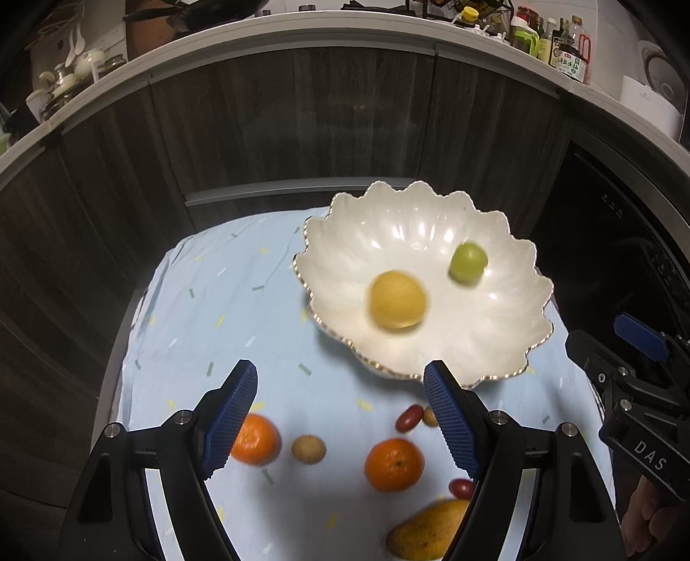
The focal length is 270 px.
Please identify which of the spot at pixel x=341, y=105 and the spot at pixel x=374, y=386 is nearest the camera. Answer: spot at pixel x=374, y=386
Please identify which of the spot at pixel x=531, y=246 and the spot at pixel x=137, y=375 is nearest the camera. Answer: spot at pixel x=137, y=375
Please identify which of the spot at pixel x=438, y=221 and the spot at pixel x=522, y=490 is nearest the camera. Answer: spot at pixel x=522, y=490
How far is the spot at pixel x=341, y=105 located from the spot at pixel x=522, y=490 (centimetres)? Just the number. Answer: 64.8
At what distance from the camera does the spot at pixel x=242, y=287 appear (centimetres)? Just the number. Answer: 30.9
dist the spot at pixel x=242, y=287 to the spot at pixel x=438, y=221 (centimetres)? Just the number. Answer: 27.2
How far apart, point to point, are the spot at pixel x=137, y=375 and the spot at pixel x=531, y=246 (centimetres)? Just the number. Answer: 48.2
